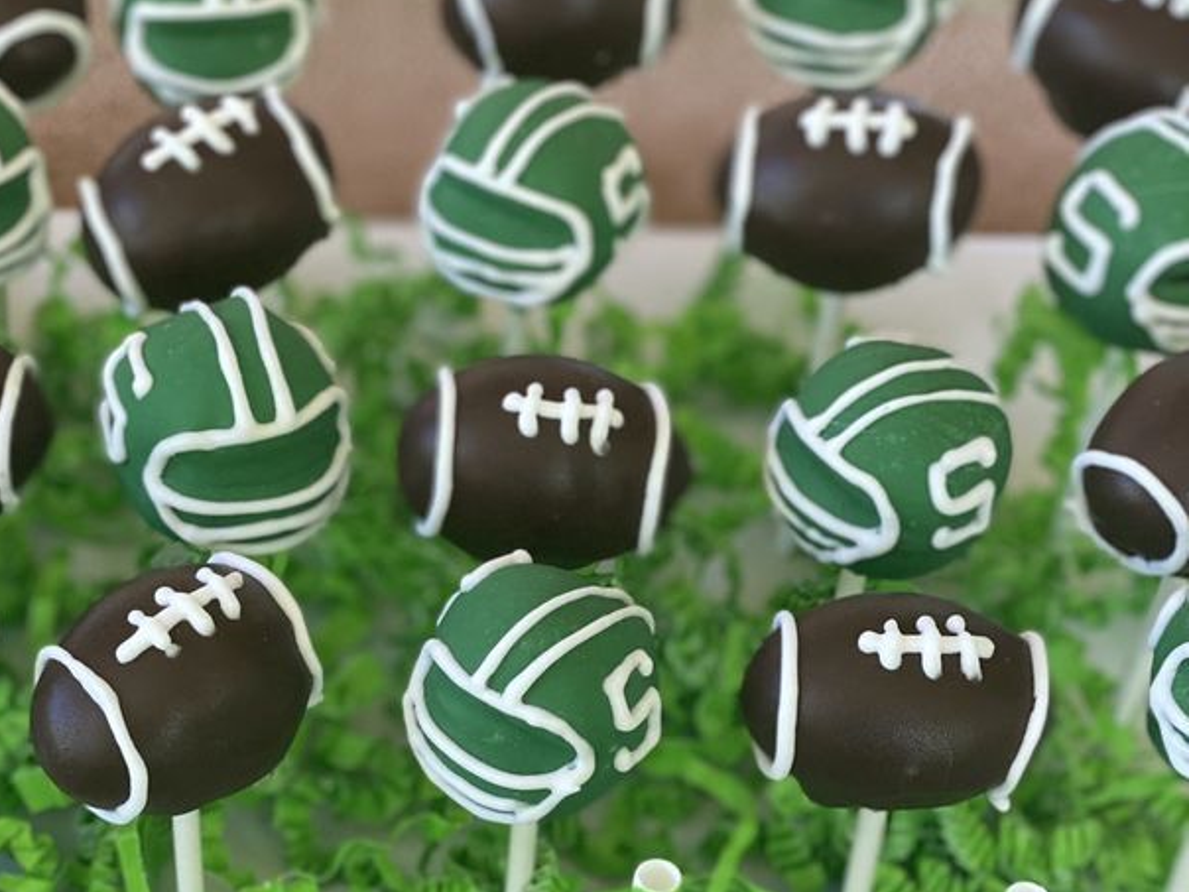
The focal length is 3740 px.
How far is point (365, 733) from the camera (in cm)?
66.4
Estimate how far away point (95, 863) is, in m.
0.622
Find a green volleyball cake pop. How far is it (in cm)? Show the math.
Pixel: (227, 426)
Edge pixels: (146, 327), (313, 532)
Apparent size = √((313 − 146)² + (532 − 327)²) = 264 px
Actual size ≈ 4.2 cm
Distance from the camera = focal length × actual size / apparent size = 3740 × 4.2 / 264 = 59.5 cm
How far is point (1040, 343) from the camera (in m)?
0.737
